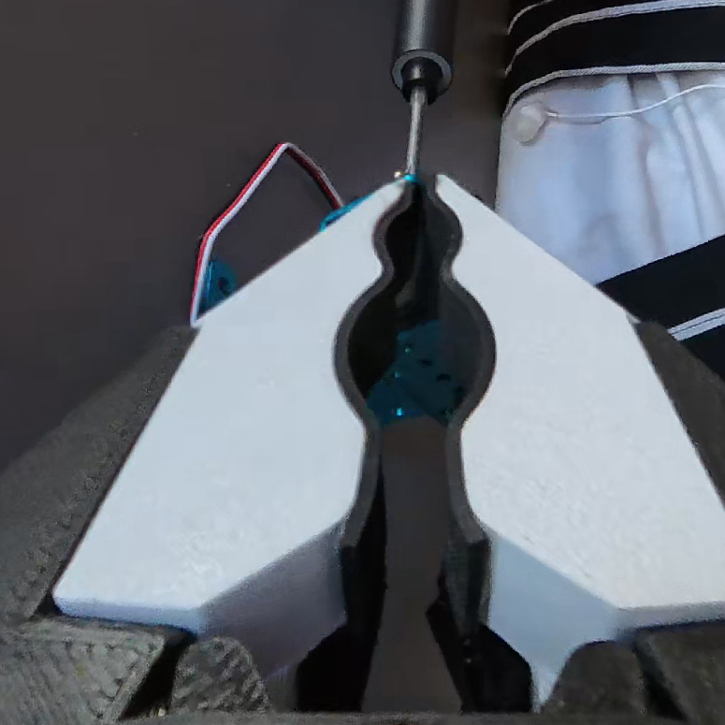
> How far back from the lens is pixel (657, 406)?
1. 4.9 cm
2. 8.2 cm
2.
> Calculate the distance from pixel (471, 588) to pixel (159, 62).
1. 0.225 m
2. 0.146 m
2.
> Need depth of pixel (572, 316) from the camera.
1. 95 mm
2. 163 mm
1.
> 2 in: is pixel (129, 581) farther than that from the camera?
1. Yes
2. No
1.
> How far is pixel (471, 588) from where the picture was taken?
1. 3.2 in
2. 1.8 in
1.
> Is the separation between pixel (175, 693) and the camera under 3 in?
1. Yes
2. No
1.
